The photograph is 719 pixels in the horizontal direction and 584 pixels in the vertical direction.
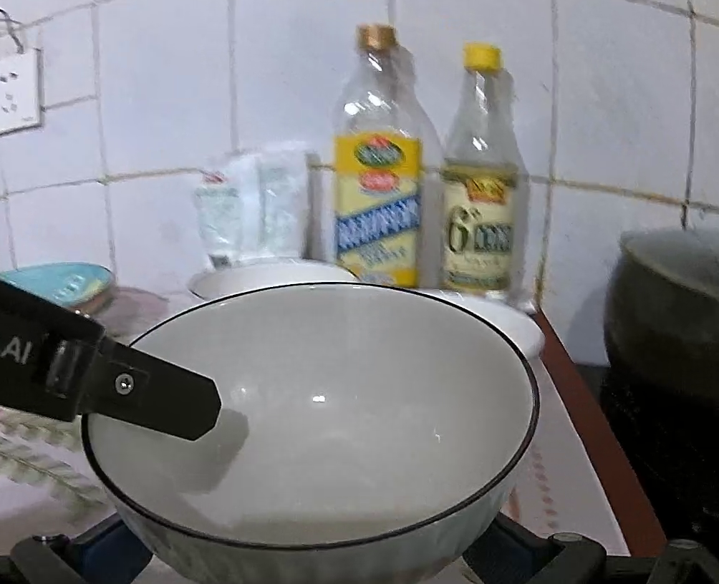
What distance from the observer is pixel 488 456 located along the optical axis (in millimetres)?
128

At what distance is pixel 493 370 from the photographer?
142 millimetres

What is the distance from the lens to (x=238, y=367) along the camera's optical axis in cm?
16.6

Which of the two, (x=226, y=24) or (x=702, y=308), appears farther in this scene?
(x=226, y=24)

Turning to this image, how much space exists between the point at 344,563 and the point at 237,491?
0.229ft

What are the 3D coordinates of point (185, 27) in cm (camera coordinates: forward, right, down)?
(47.0, -16.4, -27.4)

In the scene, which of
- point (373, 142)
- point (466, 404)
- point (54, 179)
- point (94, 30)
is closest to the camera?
point (466, 404)

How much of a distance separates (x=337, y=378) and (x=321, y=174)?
36.5cm

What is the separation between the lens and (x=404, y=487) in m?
0.142

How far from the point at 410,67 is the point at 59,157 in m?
0.387

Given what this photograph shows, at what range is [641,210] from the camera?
1.583 ft

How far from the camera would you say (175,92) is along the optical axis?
49.2 centimetres

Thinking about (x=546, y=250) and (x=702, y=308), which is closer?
(x=702, y=308)

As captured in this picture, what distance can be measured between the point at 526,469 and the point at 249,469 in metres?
0.178

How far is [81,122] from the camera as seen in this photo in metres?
0.508

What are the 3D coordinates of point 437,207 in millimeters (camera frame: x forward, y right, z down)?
(478, 71, -78)

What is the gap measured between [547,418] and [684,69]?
1.290ft

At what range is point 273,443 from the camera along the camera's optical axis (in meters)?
0.157

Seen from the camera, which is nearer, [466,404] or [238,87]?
[466,404]

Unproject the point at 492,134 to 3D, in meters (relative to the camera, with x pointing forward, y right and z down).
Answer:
(0.435, 0.114, -0.138)

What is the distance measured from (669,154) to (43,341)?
1.813ft

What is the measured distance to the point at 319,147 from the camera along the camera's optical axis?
500 millimetres

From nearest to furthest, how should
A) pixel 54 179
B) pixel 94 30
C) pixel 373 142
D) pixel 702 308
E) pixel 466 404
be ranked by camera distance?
pixel 466 404, pixel 702 308, pixel 373 142, pixel 94 30, pixel 54 179
